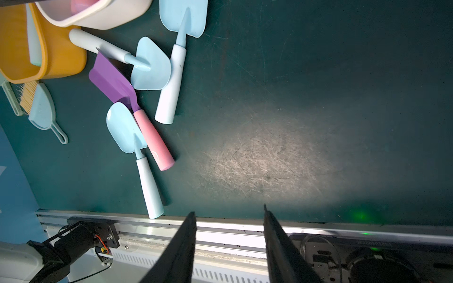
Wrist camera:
Q: Which way to the yellow-orange plastic tub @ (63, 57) from the tool tip, left or right?
A: left
Q: How far in front of the end effector tip, along its axis, is the pale blue plastic toy shovel @ (121, 124) in millimeters?
A: roughly 199 mm
Q: How far is it, along the gripper's heading, from the fingertips to the yellow-orange plastic tub in millimeters?
A: roughly 215 mm
Q: How far must the arm move sideways so the gripper is aligned with the pale blue plastic toy shovel @ (121, 124) in millimeters?
A: left by 190 mm
Q: Wrist camera view: which way, up or down, to aim the gripper at the yellow-orange plastic tub?
A: up
